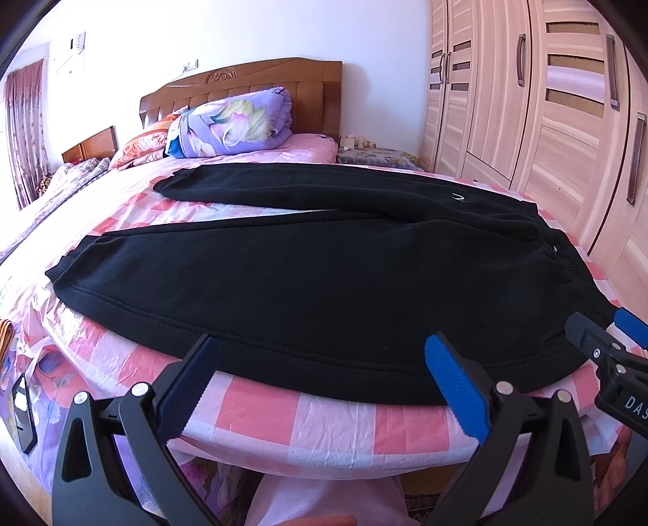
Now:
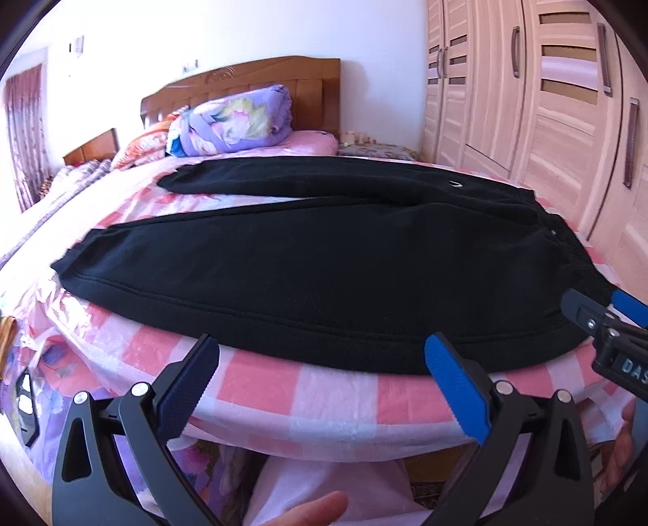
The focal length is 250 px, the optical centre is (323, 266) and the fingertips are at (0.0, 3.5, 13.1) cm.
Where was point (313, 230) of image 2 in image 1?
[312, 248]
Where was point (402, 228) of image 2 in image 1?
[401, 247]
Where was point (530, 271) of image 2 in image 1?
[530, 293]
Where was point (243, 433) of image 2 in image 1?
[241, 456]
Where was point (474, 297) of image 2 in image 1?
[473, 322]
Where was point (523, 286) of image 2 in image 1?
[522, 310]
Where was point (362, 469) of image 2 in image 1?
[359, 485]
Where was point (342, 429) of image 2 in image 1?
[340, 459]
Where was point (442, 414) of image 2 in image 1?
[438, 443]
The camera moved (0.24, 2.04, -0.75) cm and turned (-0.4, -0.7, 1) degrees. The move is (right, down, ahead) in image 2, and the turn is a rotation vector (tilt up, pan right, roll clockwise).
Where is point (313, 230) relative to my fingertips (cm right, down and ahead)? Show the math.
In image 1: (312, 248)
Lens distortion: small
Corrected for the turn = (312, 248) rotated by (0.4, 0.7, -1) degrees = (315, 246)
Disparity in y = 246 − 230 = 16 px
Pixels from centre = 246 − 266 = -20 px
Depth = (focal length × move down − pixels from centre × move ahead) / disparity = (250 × 2.04 − (-20) × (-0.75)) / 16 = (510 − 15) / 16 = 495 / 16 = 30.9 cm
Right of the camera = (x − centre x) × depth / focal length = (313 − 323) × 30.9 / 250 = -1.2 cm
Down from the camera = (y − centre y) × depth / focal length = (230 − 266) × 30.9 / 250 = -4.4 cm
Offset = (right, down, depth) − fingertips = (-1.2, -4.4, 30.9) − (0.0, 3.5, 13.1) = (-1.2, -7.9, 17.8) cm
Would closing now pinch that exact spot? no
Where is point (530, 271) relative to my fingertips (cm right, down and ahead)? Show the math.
In image 1: (530, 293)
Lens distortion: too large to triangulate
Estimated depth ≈ 21.4 cm
Right of the camera ≈ 23.8 cm
Down from the camera ≈ 0.6 cm
Offset = (right, down, depth) − fingertips = (23.8, 0.6, 21.4) − (0.0, 3.5, 13.1) = (23.8, -2.9, 8.3) cm
Would closing now pinch that exact spot? no
